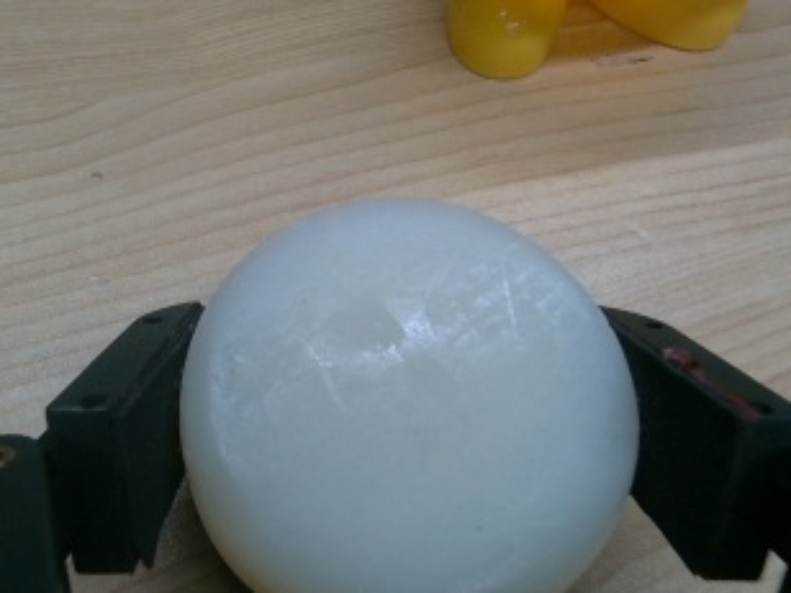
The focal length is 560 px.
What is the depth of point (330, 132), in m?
0.146
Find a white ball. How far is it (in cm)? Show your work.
Location: (409, 412)
Edge pixels: (183, 408), (635, 408)
Size in pixels = 635 - 183 = 452 px
True size ≈ 6.2 cm
Depth = focal length * true size / size in pixels = 560 * 6.2 / 452 = 7.7 cm
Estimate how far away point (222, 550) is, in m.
0.072
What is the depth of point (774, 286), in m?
0.128
